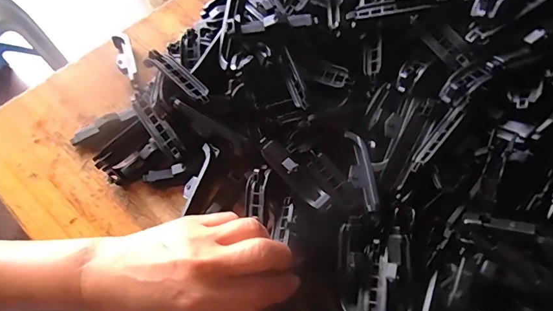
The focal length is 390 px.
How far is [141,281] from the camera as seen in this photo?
237 mm

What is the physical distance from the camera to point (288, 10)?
340 millimetres

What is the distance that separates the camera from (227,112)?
348 millimetres

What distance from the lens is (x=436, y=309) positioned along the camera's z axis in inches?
10.81

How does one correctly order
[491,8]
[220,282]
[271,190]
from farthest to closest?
[271,190] → [491,8] → [220,282]

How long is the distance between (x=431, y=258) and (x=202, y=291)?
0.169 metres

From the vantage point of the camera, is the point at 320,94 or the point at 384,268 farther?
the point at 320,94

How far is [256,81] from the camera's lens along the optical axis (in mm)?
349

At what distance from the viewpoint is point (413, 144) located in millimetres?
291

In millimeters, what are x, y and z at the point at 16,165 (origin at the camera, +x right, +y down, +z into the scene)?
(-225, 9, 337)

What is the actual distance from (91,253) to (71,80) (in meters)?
0.205

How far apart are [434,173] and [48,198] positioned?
30.9 centimetres

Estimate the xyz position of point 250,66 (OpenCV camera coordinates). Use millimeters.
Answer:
(-22, -76, 344)

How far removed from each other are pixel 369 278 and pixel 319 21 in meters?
0.211

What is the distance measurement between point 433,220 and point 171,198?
21.1 centimetres

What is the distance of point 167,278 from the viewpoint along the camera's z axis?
0.768 feet

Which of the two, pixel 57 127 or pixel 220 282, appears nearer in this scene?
pixel 220 282

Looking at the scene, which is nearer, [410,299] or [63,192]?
[410,299]

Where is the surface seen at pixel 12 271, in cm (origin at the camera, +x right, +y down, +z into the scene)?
(-17.0, 7.5, 24.7)

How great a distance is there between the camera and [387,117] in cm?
31.0

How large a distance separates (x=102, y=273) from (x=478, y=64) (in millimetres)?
286

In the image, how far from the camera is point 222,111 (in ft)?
1.138

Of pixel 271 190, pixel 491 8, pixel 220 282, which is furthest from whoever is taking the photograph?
pixel 271 190
